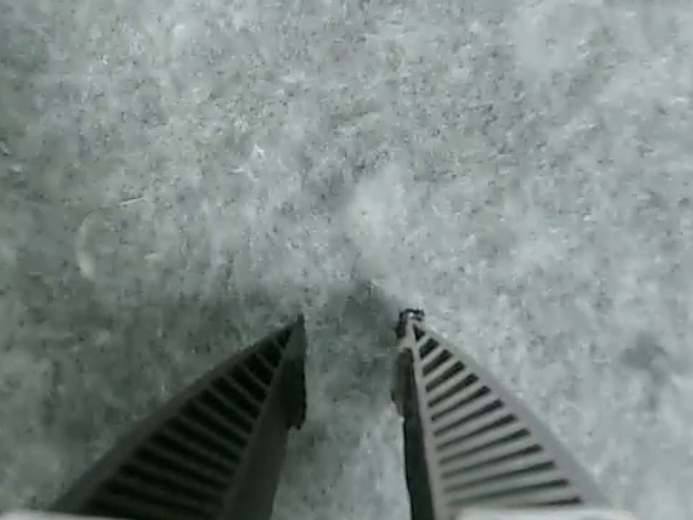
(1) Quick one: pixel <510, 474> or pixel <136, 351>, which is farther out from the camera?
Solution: pixel <136, 351>
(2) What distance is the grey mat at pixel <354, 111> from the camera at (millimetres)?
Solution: about 135 millimetres
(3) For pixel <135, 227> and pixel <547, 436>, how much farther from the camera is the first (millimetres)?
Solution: about 48 millimetres
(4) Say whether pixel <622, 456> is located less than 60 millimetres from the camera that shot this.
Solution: no
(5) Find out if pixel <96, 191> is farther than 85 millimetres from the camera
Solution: yes
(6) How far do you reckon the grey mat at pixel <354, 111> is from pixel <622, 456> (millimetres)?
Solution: about 86 millimetres
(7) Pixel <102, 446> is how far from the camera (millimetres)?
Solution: about 140 millimetres
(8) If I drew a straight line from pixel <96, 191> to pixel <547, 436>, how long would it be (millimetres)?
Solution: about 104 millimetres
